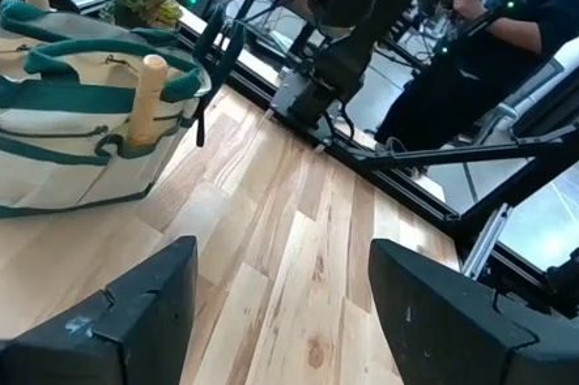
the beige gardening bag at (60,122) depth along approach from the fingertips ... 197 mm
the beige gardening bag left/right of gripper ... left
